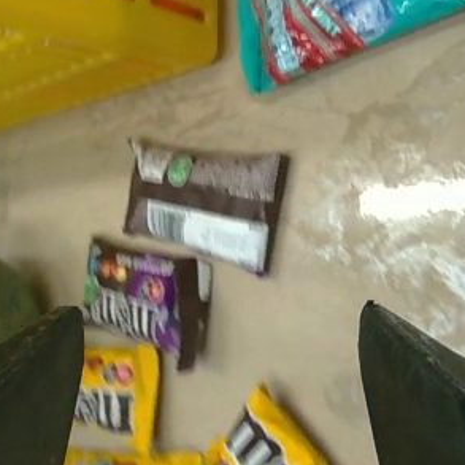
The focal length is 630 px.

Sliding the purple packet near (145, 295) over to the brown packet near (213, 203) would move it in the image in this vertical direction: up.
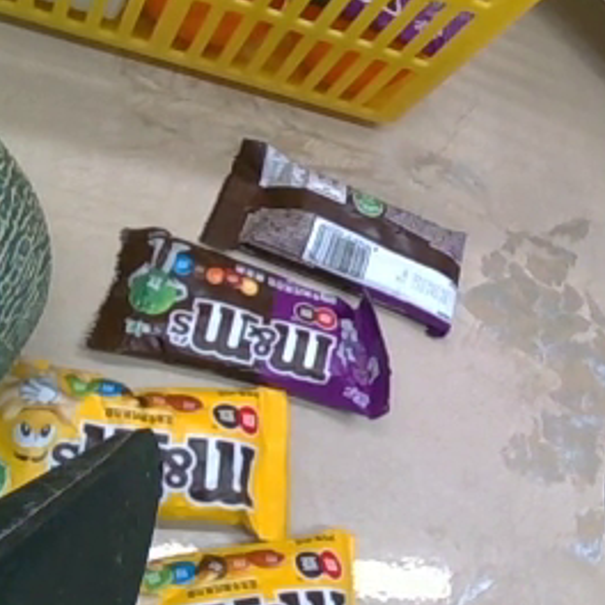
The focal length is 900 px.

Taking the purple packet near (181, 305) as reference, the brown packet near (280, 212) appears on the right side in the photo.
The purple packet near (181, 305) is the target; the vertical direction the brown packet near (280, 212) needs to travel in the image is down.
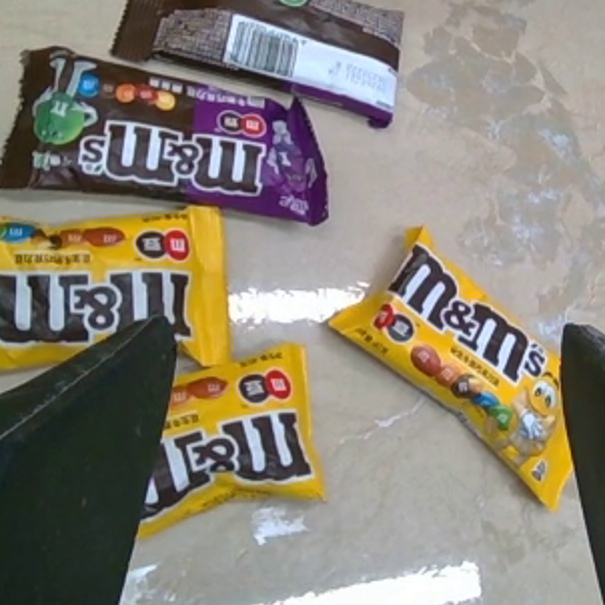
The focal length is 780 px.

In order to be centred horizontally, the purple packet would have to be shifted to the right.
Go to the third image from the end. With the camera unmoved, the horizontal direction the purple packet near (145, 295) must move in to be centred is right.
